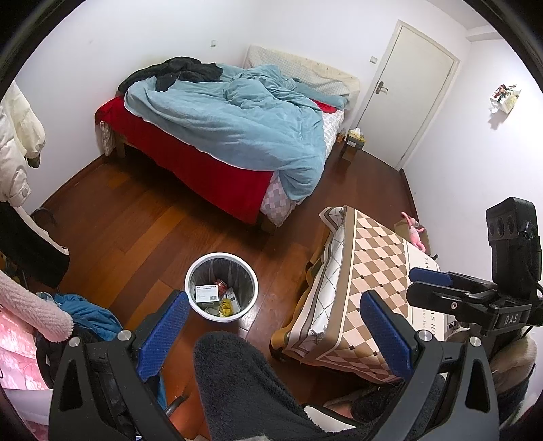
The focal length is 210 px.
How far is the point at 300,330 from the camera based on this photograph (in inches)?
19.29

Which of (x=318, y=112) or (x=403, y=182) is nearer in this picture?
(x=318, y=112)

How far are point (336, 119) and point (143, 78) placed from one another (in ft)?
5.556

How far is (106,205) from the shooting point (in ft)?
3.311

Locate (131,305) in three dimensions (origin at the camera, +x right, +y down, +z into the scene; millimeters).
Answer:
(-644, 341, 740)

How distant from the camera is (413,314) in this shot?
0.571m

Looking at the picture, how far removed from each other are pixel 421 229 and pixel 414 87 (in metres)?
1.907

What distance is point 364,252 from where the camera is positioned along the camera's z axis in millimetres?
696

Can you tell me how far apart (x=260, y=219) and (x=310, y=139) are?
518 millimetres

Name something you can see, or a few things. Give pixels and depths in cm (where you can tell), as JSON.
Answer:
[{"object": "barcode label", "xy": [207, 292], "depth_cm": 71.4}, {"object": "counter", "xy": [369, 285]}, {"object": "wooden floor", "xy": [129, 231], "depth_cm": 96.5}, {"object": "red can", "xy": [222, 285], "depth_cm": 80.5}, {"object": "bed", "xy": [217, 142], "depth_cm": 84.0}]

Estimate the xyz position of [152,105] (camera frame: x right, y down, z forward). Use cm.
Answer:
(-67.3, -69.7, 86.0)

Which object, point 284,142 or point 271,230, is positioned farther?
point 271,230

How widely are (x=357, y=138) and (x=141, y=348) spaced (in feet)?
7.720

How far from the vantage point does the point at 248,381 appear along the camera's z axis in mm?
319

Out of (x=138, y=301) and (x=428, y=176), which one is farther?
(x=428, y=176)

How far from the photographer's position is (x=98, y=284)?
73.0 cm

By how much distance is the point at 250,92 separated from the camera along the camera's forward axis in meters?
1.067

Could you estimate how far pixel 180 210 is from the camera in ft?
3.764
